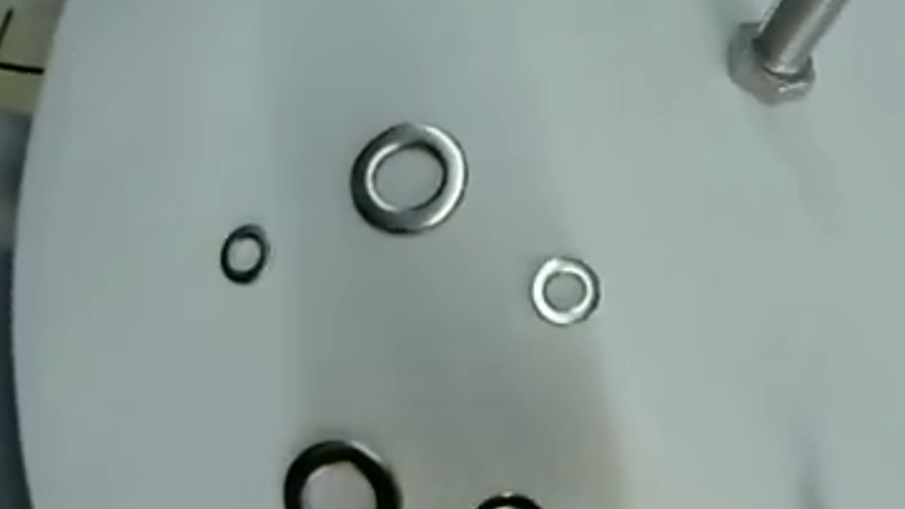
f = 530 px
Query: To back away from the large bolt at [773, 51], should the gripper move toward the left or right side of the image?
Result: left
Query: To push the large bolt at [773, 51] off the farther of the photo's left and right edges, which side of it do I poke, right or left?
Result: right
